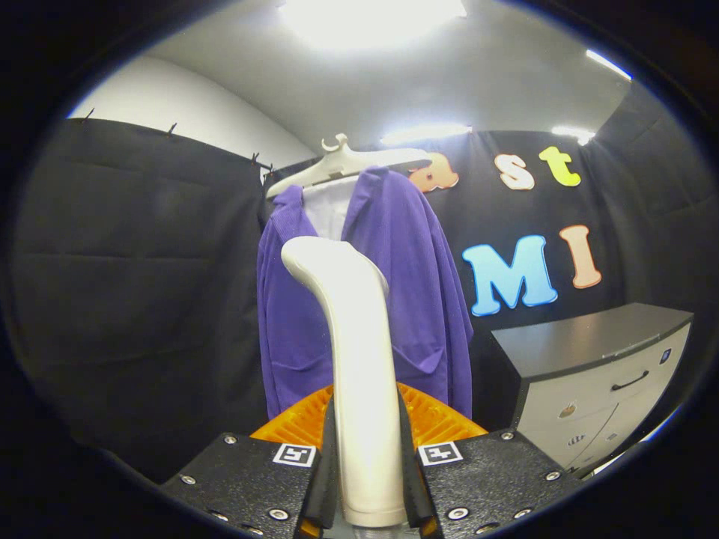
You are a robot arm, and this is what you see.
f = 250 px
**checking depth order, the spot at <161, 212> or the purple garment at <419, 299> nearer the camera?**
the purple garment at <419, 299>

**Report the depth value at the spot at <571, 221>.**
0.727m

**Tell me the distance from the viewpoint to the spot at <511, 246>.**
0.829m

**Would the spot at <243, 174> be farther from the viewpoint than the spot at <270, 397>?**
yes

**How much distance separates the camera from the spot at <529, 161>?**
0.833m

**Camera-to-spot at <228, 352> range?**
0.828m

